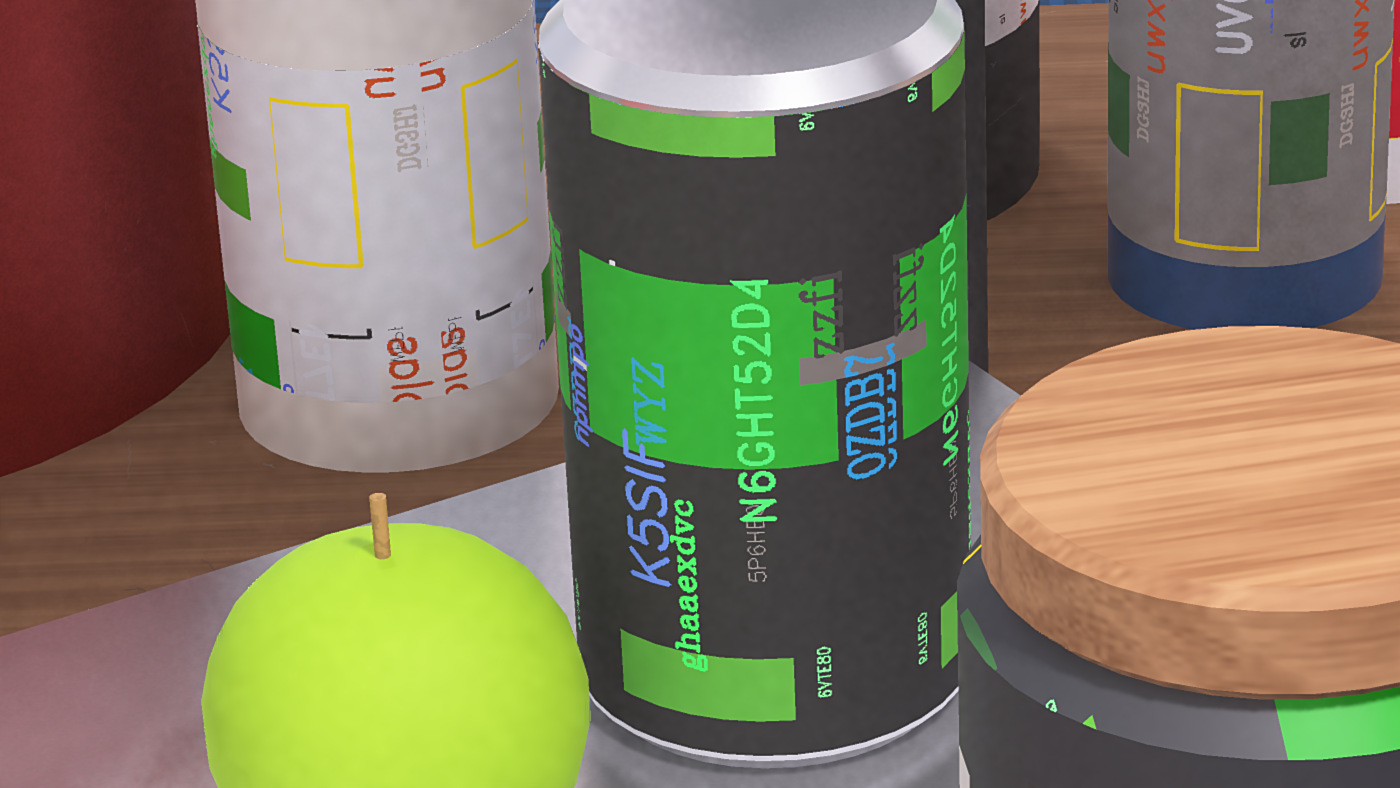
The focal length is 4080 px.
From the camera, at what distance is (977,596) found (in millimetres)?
500

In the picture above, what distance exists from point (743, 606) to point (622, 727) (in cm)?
4.3

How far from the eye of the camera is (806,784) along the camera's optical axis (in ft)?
2.158

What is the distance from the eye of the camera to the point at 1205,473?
0.488m

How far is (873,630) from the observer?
65.0 centimetres

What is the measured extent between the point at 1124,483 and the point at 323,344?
0.303 metres

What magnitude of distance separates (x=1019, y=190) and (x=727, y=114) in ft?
0.896

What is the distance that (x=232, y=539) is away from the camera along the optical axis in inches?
29.70

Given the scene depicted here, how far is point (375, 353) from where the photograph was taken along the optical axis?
763 millimetres

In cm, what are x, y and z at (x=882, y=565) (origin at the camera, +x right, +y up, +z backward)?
(2.9, -2.7, -64.6)

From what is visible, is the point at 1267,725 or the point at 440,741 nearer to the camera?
the point at 1267,725

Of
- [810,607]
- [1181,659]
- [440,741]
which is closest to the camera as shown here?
[1181,659]

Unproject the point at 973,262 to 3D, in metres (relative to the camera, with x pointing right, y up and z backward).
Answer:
(0.052, 0.025, -0.779)

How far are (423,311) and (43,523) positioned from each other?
8.1 centimetres

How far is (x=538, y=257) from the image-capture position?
0.778m

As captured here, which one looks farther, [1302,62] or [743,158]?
[1302,62]

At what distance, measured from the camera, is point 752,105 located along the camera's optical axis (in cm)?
60.5
